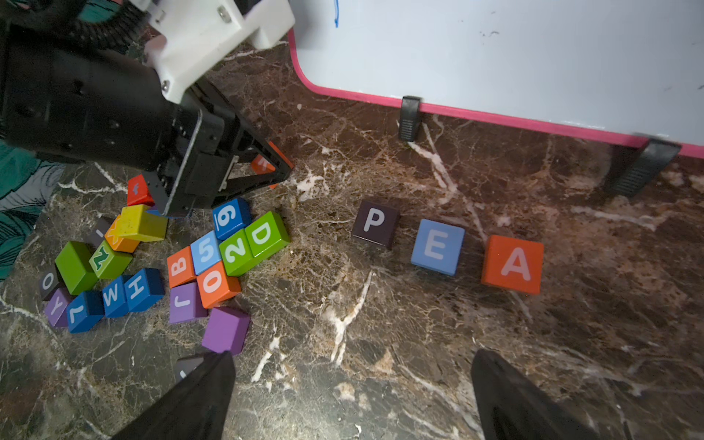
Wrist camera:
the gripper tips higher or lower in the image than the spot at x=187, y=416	higher
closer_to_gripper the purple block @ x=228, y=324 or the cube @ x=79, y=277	purple block
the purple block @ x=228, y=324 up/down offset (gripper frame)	7.2 cm down
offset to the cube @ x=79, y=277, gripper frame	30.1 cm left, 8.2 cm down, 15.6 cm forward
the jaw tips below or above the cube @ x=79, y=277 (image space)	below
